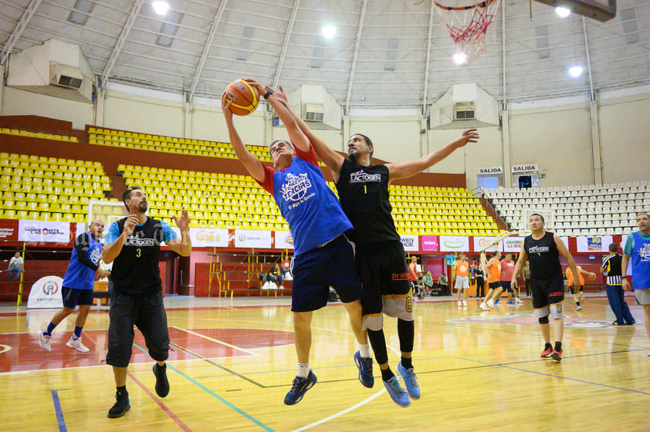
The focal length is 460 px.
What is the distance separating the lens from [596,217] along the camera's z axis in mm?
24719

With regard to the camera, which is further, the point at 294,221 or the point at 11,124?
the point at 11,124

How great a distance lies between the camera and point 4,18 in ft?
66.8

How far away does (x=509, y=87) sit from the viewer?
92.5ft

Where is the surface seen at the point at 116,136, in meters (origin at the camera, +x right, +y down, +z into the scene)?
(-10.29, -3.91, 22.84)

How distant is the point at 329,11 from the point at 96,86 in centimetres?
1279

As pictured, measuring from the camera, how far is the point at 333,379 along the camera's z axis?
4.95m

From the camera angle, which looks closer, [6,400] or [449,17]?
[6,400]

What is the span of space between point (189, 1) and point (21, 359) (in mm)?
20670

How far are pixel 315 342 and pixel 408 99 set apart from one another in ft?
78.7

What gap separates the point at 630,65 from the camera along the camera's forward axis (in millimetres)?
25938

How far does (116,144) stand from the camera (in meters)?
22.2

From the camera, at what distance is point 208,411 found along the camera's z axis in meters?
3.73

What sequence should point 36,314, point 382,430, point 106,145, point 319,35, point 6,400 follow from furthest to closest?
point 319,35
point 106,145
point 36,314
point 6,400
point 382,430

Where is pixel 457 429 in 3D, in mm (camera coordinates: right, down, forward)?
(936, 1508, 3264)

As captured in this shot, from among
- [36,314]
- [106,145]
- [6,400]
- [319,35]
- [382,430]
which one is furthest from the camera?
[319,35]

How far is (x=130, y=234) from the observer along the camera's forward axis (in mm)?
4176

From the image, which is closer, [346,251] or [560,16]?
[346,251]

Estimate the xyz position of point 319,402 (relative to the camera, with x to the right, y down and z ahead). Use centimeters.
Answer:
(-4, 164, 406)

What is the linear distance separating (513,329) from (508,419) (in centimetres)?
627

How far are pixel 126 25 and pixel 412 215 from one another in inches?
664

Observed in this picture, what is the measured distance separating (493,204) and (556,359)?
2231cm

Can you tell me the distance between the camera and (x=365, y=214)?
12.5ft
